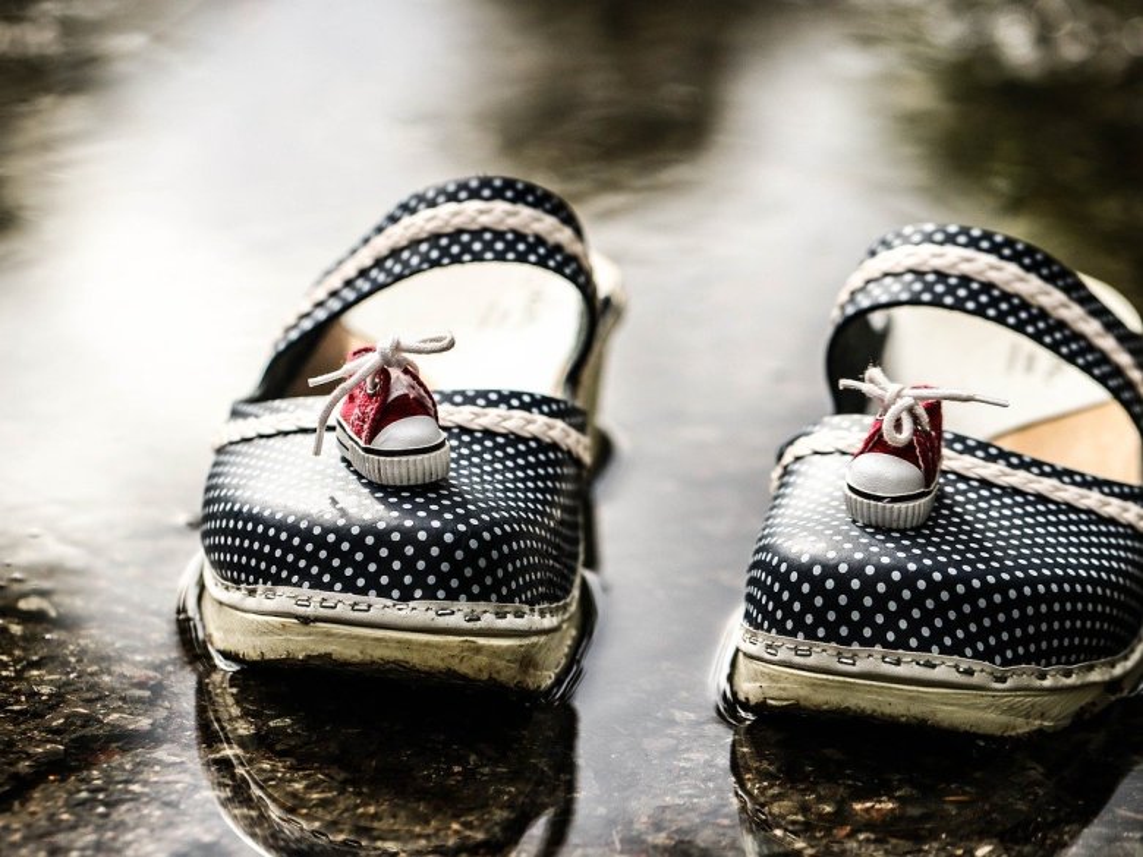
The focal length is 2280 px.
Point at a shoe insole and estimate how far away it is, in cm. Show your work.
Location: (479, 321)
Endpoints: (321, 339), (617, 286)
Apparent size = √((617 − 321)² + (339 − 286)²) = 301 px
True size ≈ 9.4 cm
Distance from the camera = focal length × true size ÷ apparent size = 2280 × 9.4 ÷ 301 = 71.2 cm
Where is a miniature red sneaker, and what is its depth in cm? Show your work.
Location: (899, 451)
Endpoints: (879, 526), (918, 386)
Apparent size = √((918 − 879)² + (526 − 386)²) = 145 px
True size ≈ 3.5 cm
Distance from the camera = focal length × true size ÷ apparent size = 2280 × 3.5 ÷ 145 = 55.0 cm
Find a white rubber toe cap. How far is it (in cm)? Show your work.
Location: (884, 475)
Endpoints: (846, 470), (923, 481)
Apparent size = √((923 − 846)² + (481 − 470)²) = 78 px
True size ≈ 1.9 cm
Distance from the camera = focal length × true size ÷ apparent size = 2280 × 1.9 ÷ 78 = 55.5 cm
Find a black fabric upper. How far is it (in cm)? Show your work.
Location: (411, 525)
Endpoints: (314, 589), (581, 232)
Apparent size = √((581 − 314)² + (589 − 232)²) = 446 px
True size ≈ 11.0 cm
Distance from the camera = focal length × true size ÷ apparent size = 2280 × 11.0 ÷ 446 = 56.2 cm
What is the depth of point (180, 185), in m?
0.900
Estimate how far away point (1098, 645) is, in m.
0.556
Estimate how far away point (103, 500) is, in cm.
65.3
